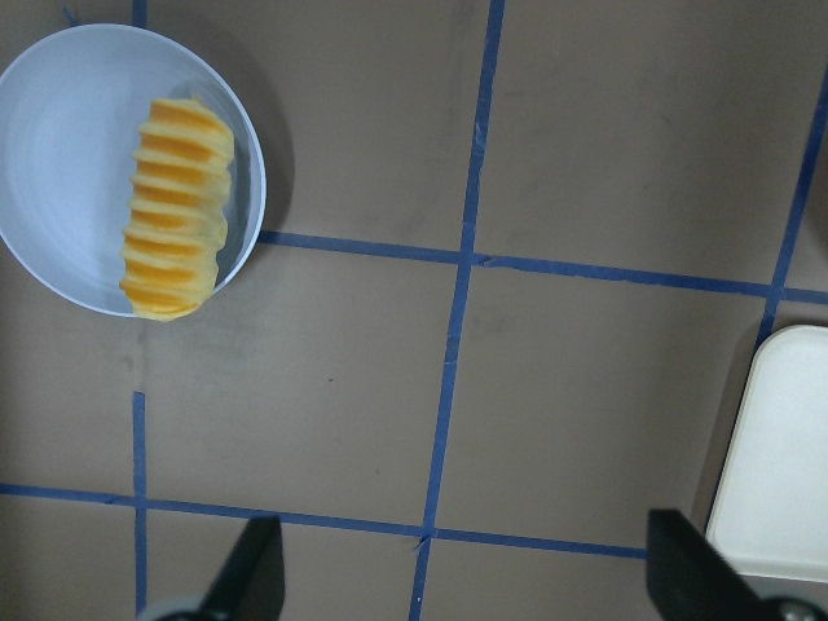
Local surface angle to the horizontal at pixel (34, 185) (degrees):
24
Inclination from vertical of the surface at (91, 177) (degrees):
89
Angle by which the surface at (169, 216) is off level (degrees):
9
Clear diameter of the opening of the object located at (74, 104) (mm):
193
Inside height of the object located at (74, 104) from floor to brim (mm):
26
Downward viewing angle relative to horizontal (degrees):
74
